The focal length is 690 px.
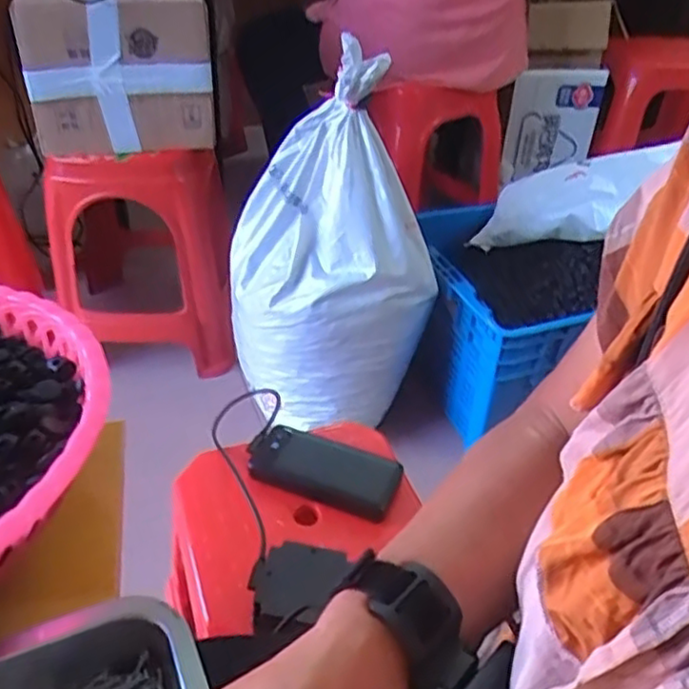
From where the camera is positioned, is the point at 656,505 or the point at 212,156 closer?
the point at 656,505

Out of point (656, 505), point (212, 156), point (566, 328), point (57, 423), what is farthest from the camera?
point (212, 156)

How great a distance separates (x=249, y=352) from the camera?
3.921ft

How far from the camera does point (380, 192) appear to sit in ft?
3.469

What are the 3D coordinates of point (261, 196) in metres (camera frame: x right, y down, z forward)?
(-0.140, -0.249, 1.162)

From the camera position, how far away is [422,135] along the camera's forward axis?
1.563 m

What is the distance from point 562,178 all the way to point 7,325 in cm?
113.4

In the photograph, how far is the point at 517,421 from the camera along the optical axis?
402 mm

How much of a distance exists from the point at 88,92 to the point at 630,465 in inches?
44.34

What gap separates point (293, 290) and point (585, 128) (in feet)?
3.842

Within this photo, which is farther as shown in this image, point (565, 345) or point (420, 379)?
point (420, 379)

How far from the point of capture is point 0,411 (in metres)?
0.414

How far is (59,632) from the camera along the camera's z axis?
14.72 inches

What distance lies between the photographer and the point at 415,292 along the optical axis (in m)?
1.112

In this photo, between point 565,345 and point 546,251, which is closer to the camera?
point 565,345

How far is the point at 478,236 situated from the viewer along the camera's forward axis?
4.510 ft

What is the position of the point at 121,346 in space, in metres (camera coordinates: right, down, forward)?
(-0.430, 0.005, 1.333)

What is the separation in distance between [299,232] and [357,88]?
0.788 ft

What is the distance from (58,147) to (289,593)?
95.0 cm

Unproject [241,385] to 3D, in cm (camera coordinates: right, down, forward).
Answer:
(-22.2, 8.9, 148.6)

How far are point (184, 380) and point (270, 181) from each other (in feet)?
1.566

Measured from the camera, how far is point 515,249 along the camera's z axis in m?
1.361

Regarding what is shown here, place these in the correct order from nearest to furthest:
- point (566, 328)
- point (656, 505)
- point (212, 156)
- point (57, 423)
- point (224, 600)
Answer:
point (656, 505) < point (57, 423) < point (224, 600) < point (566, 328) < point (212, 156)
